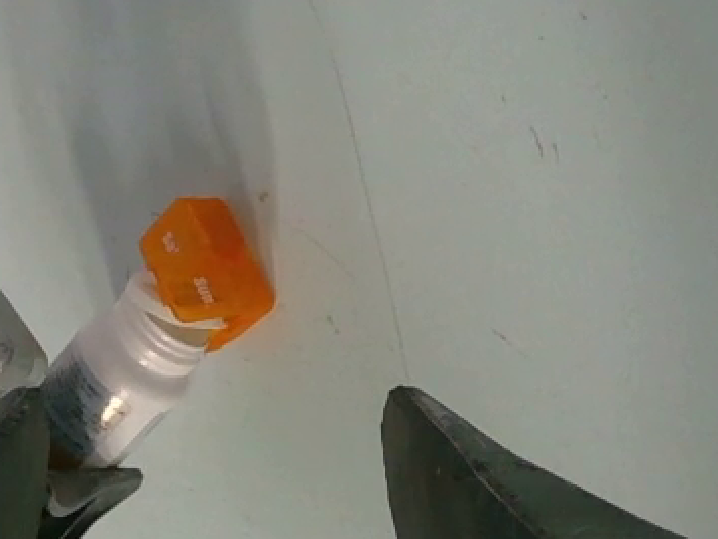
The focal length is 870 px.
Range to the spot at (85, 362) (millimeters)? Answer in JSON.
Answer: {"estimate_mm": 325}
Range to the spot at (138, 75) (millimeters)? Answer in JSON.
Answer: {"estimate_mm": 389}
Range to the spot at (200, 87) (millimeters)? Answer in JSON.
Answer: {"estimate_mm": 364}
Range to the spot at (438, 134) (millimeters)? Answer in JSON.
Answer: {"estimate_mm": 298}
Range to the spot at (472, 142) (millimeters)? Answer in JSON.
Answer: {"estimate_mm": 291}
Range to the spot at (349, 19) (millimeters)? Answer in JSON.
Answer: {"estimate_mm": 313}
